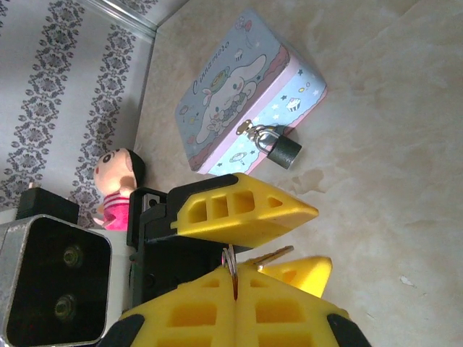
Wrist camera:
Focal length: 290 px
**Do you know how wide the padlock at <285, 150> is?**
Approximately 1.1 inches.

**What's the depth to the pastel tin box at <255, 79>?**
Looks like 11.7 inches.

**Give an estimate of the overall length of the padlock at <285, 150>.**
2.0 inches, roughly.

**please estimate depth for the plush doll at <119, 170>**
Around 22.3 inches.

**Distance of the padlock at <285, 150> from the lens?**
12.5 inches.

